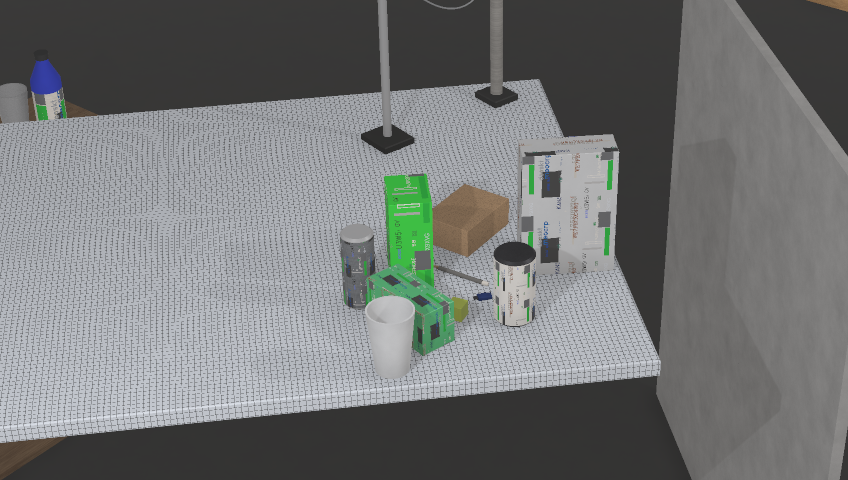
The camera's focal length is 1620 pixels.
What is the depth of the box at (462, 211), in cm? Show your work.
Physical size: about 10.2 cm
Opposite edges: (450, 196), (486, 240)
Apparent size = sqrt((486 - 450)^2 + (240 - 196)^2) = 57 px
Depth = focal length * physical size / apparent size = 1620 * 10.2 / 57 = 289.9 cm
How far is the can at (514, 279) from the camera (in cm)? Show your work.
Physical size: about 13.2 cm
Opposite edges: (514, 242), (514, 326)
Apparent size = 326 - 242 = 84 px
Depth = focal length * physical size / apparent size = 1620 * 13.2 / 84 = 254.6 cm
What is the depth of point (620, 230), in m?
4.328
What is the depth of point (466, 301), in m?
2.546
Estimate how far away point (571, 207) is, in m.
2.584
